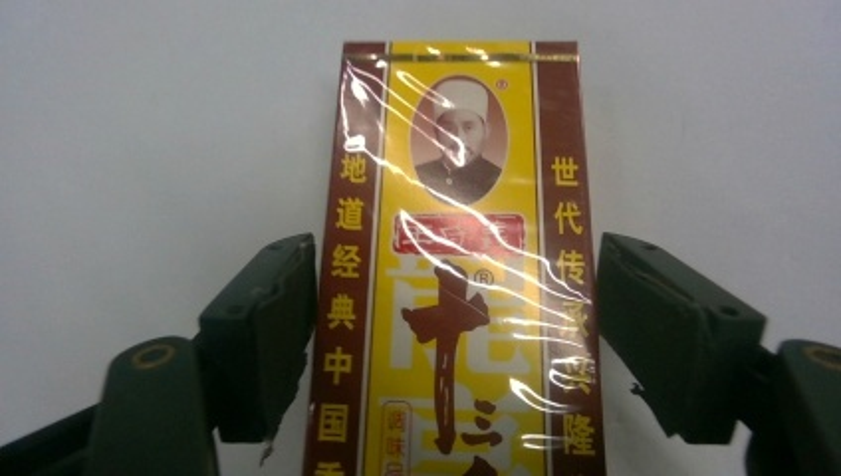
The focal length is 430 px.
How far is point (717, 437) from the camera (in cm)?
6.5
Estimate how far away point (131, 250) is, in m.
0.125
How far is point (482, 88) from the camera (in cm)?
9.2
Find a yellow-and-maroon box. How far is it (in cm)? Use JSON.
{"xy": [457, 391], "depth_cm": 7.7}
